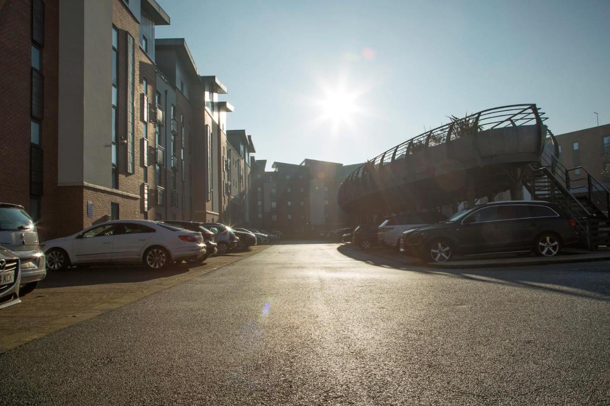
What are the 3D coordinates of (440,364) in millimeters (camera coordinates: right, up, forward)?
(1039, -1242, 3641)

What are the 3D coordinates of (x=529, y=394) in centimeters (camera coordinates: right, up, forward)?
(141, -120, 299)

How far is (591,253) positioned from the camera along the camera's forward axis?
43.5 feet

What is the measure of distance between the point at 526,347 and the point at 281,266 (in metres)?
10.3

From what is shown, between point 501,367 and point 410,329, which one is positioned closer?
point 501,367

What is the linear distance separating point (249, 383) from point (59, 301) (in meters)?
5.75

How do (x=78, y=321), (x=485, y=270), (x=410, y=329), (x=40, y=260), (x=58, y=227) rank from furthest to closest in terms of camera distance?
(x=58, y=227)
(x=485, y=270)
(x=40, y=260)
(x=78, y=321)
(x=410, y=329)

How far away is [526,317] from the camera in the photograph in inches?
208

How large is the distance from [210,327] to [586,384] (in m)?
3.59

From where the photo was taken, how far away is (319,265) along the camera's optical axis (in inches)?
564

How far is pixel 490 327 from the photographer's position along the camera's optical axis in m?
4.83

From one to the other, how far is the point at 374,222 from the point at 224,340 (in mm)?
38724

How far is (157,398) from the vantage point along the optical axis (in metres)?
3.04

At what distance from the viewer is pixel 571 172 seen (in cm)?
6706

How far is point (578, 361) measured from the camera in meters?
3.62

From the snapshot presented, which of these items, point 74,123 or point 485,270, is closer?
point 485,270

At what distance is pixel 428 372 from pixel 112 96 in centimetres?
2375

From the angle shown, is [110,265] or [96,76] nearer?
[110,265]

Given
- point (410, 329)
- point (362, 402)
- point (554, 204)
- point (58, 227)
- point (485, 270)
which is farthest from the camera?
point (58, 227)

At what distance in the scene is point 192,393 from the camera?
311 cm

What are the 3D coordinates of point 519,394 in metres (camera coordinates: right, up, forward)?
(1.35, -1.21, 2.99)

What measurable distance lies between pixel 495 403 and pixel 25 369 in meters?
3.44

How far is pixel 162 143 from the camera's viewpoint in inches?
1371
